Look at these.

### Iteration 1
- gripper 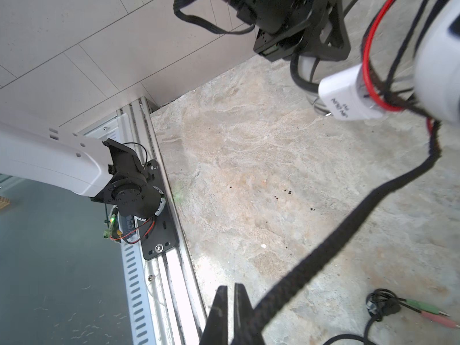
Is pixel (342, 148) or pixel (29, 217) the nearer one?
Pixel (342, 148)
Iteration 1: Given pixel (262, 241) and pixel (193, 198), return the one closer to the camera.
Pixel (262, 241)
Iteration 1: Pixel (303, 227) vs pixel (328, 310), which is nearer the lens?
Pixel (328, 310)

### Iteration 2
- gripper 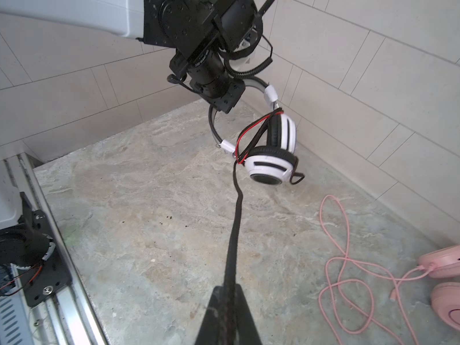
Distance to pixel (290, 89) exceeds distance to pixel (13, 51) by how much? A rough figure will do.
24cm

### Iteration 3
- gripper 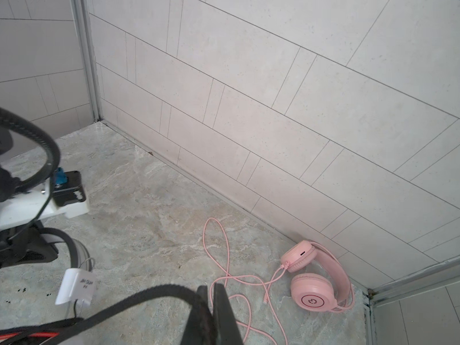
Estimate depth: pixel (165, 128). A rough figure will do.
70cm

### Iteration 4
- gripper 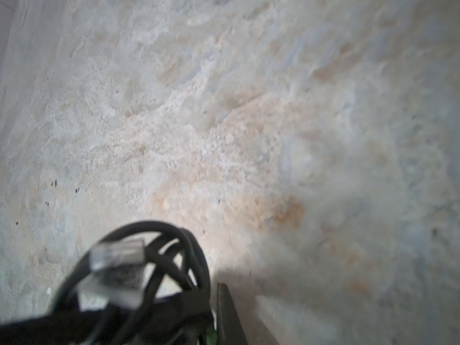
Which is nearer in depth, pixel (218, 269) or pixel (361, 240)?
Pixel (361, 240)
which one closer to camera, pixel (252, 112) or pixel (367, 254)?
Pixel (367, 254)
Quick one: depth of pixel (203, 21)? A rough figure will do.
13cm
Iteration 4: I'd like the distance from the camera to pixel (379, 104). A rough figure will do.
8cm
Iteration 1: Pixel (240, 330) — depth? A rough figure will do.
6cm
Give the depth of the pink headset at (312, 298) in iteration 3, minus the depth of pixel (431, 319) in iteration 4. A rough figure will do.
42cm
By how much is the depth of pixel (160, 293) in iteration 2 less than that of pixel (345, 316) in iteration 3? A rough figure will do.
17cm
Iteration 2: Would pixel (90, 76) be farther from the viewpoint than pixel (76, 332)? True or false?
True
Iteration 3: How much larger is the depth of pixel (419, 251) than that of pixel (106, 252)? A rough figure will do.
10cm
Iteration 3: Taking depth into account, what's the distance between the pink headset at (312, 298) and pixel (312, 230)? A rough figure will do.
21cm
